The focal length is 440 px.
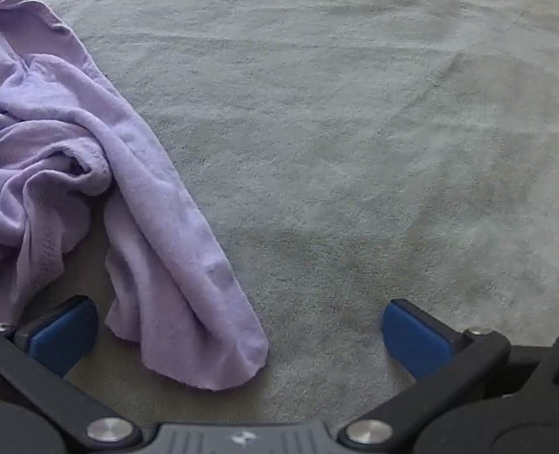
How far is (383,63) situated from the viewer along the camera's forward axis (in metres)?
0.215

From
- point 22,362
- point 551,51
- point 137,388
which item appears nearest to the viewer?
point 22,362

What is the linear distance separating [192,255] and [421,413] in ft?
0.300

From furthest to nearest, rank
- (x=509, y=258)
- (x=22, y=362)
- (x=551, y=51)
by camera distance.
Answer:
(x=551, y=51) → (x=509, y=258) → (x=22, y=362)

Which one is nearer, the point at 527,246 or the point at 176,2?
the point at 527,246

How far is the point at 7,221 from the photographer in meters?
0.121

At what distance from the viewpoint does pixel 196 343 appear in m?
0.132

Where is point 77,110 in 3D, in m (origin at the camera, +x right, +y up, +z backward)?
(-0.076, 0.044, -0.152)

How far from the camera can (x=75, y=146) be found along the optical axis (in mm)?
136

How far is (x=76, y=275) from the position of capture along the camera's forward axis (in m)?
0.148

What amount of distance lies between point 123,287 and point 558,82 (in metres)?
0.259

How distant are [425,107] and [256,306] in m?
0.126

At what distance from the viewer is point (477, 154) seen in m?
0.187

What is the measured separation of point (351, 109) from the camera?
0.197 metres

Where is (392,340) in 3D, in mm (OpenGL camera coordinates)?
(36, -36, -136)

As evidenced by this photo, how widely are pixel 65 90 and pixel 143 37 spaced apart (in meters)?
0.063

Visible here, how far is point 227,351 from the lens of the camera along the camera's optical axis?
0.427 feet

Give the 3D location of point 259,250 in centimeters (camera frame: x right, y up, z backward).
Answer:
(-0.7, -0.8, -15.7)

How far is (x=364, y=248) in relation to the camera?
0.160 m

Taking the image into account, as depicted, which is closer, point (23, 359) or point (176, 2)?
point (23, 359)

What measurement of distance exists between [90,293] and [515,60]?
0.838ft

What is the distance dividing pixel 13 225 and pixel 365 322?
0.120 metres

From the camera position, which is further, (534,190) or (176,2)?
(176,2)
